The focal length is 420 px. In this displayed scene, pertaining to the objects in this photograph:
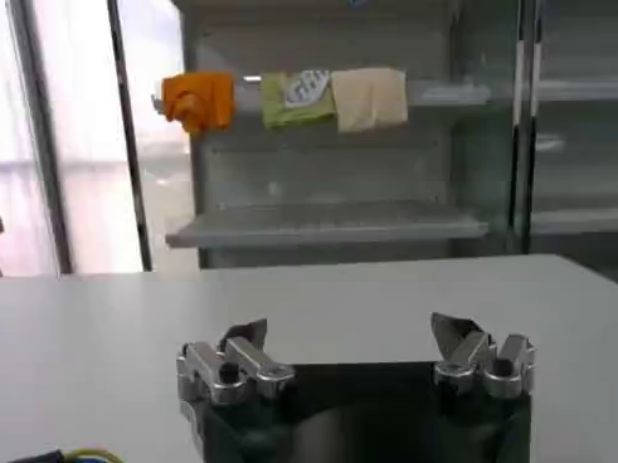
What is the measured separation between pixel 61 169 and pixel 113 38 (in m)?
1.028

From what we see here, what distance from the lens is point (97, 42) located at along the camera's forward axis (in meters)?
1.705

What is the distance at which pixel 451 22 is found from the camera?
4.526ft

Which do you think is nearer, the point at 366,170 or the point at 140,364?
the point at 140,364

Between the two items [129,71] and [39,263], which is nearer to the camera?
[129,71]

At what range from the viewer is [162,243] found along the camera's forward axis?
3.975 feet

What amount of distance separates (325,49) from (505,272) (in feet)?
3.742

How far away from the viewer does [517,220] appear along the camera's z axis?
1019 mm

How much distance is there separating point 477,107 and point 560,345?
3.006 feet

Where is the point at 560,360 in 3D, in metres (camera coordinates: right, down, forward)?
(0.209, 0.107, 0.326)

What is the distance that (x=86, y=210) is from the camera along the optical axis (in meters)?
1.840

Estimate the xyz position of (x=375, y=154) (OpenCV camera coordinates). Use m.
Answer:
(0.240, -0.274, 1.471)

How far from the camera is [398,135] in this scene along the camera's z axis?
1.453m

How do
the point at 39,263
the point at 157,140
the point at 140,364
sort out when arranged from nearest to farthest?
the point at 140,364, the point at 157,140, the point at 39,263

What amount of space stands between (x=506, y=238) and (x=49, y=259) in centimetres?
187.1

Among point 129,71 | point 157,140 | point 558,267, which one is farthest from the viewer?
point 157,140

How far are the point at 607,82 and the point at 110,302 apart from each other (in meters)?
1.292

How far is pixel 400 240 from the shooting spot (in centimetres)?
113.9

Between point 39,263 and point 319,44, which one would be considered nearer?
point 319,44

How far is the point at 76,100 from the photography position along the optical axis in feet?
5.759

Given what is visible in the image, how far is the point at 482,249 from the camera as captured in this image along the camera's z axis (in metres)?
1.238

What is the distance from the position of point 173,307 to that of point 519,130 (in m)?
0.890

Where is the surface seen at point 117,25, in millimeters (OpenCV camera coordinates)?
(-433, -467, 988)
